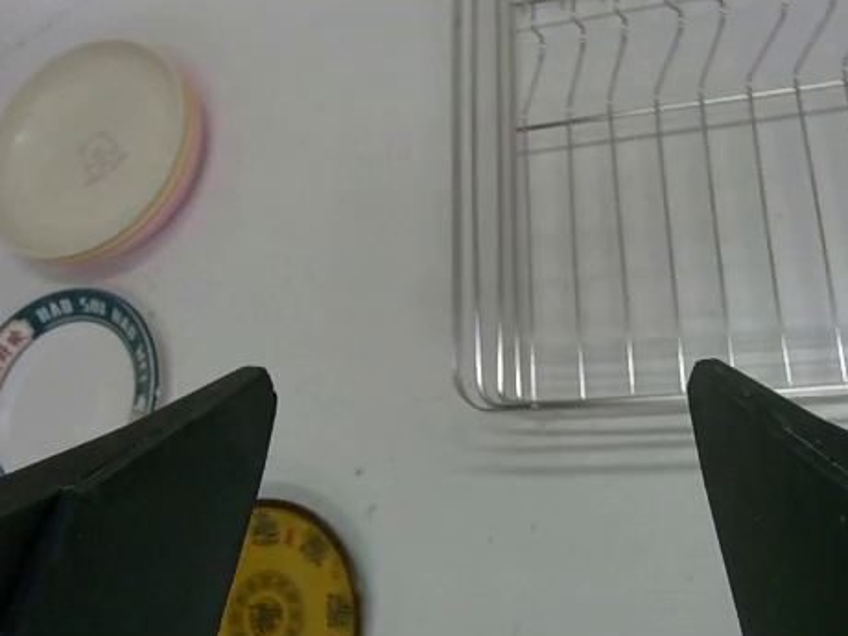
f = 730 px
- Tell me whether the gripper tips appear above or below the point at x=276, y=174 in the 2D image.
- below
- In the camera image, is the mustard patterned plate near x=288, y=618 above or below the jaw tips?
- below
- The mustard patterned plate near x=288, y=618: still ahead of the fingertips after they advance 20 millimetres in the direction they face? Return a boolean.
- true
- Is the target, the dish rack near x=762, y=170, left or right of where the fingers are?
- right
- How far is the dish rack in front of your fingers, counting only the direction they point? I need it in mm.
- about 285 millimetres
